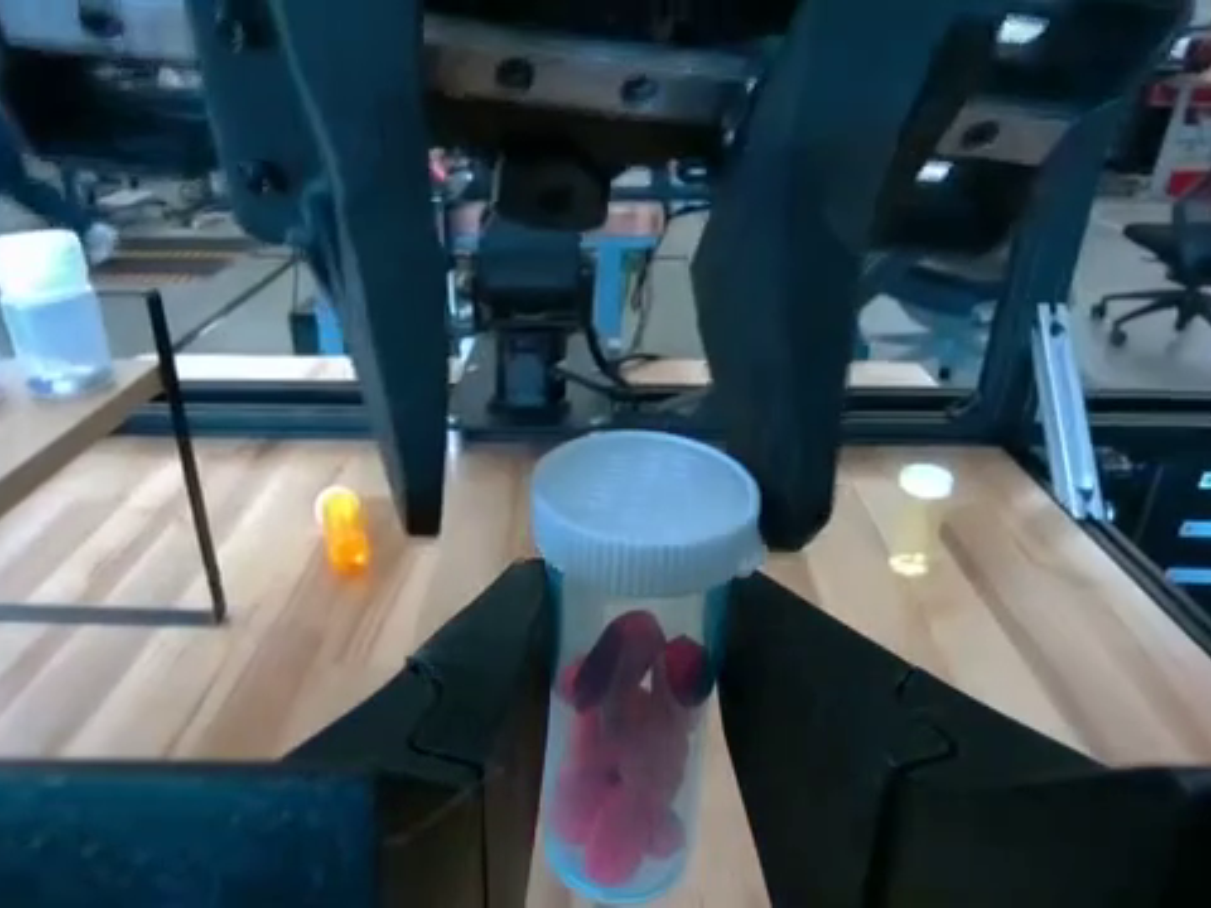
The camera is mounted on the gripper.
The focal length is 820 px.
- If we keep only the pixel columns to the right of the cap at <647, 500>'s center, is the orange bottle at <339, 505>'s center kept?
- No.
- With x increasing to the right across the image, is the x-coordinate of the cap at <647, 500> greater than that of the orange bottle at <339, 505>?
- Yes.
